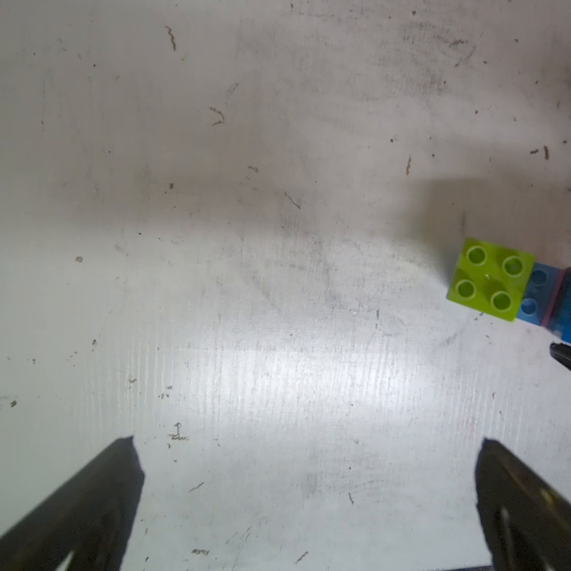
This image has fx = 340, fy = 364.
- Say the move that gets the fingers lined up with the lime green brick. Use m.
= right by 0.097 / up by 0.001
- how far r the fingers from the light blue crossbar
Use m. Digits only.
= 0.157
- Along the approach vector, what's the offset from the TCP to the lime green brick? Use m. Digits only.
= 0.094
